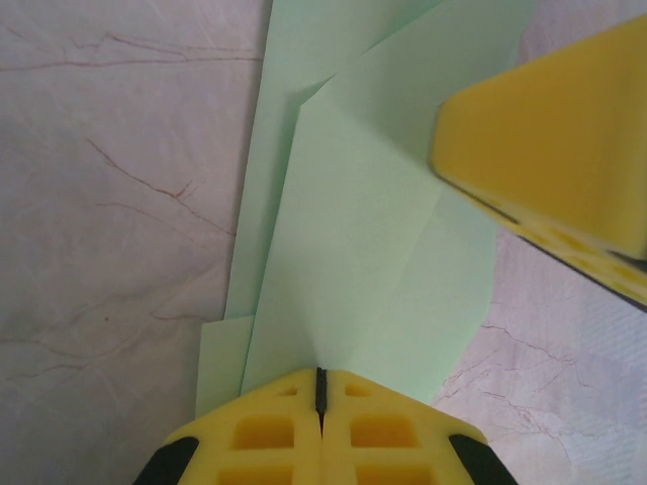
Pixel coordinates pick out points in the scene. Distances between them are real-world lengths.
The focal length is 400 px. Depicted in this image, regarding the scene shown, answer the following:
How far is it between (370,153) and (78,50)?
0.203 ft

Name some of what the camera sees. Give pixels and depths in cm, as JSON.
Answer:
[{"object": "paper", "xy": [364, 253], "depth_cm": 10.1}]

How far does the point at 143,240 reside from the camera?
0.069 meters

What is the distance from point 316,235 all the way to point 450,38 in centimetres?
7.0

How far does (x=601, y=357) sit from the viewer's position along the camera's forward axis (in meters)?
0.217

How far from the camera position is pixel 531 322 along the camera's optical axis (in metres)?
0.162

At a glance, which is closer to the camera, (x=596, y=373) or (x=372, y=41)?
(x=372, y=41)

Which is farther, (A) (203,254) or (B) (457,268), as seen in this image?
(B) (457,268)

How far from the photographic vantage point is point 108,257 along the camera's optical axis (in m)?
0.066

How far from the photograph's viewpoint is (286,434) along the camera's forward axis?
7.1cm

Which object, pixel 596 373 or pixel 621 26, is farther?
pixel 596 373

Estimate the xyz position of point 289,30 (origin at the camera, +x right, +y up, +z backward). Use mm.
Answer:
(-6, 44, -82)

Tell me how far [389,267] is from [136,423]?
0.068m

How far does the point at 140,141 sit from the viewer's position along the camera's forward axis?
0.221 ft

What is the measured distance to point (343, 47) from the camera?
90 millimetres

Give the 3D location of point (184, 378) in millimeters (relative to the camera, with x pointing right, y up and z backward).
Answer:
(-26, -26, -76)

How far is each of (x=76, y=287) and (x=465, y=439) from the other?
0.218 ft

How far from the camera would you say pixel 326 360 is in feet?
0.317
